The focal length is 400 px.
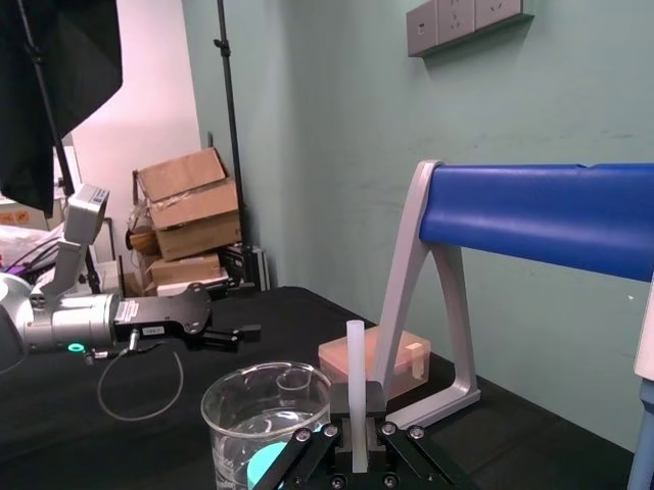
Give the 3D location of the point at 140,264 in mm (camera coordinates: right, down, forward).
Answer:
(-1071, 75, 2254)

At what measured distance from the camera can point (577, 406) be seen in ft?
2.252

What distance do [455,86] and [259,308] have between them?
58.5 cm

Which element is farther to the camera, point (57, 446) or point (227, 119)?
point (227, 119)

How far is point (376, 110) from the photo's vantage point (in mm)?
1011

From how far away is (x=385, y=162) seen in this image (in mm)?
1015

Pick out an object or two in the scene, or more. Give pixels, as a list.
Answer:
- stirring rod [355, 346]

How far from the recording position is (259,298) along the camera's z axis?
84.4 cm

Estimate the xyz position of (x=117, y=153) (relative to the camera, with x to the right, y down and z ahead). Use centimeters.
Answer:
(-125.9, -57.7, 235.2)

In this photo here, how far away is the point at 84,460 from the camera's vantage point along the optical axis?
397mm

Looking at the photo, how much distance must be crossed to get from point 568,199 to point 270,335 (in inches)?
19.92

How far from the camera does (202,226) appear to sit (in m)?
1.814

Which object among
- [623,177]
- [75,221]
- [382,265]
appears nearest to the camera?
[623,177]

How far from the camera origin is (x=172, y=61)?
2.382m

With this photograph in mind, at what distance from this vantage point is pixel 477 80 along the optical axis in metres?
0.747

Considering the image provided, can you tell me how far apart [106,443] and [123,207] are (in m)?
2.295

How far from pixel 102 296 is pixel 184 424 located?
16.6cm

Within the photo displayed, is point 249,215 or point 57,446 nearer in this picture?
point 57,446
